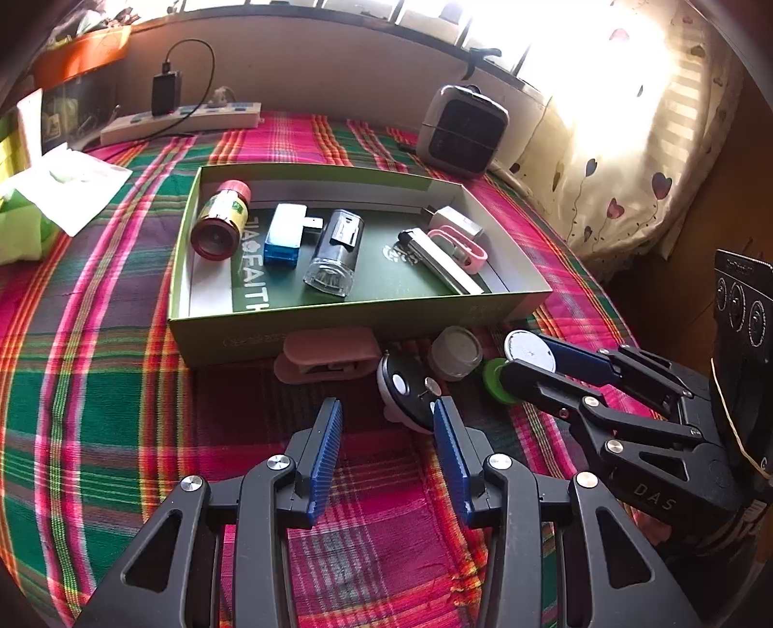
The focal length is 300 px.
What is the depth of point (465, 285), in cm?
20.5
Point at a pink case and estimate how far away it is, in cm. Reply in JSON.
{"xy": [352, 349], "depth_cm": 13.2}
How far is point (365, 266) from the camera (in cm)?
20.0
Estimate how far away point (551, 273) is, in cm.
30.6
